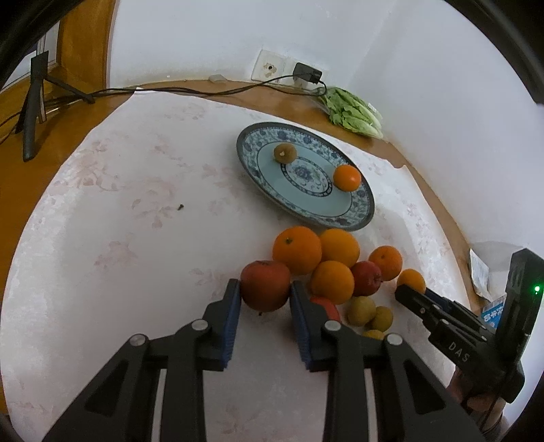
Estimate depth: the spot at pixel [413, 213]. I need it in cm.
30.1 centimeters

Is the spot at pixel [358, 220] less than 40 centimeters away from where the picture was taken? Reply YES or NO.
YES

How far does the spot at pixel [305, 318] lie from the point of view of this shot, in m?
0.085 meters

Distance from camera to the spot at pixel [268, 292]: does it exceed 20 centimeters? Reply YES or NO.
NO

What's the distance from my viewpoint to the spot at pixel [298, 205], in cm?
19.5 centimeters

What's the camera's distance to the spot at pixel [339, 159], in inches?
10.7 inches

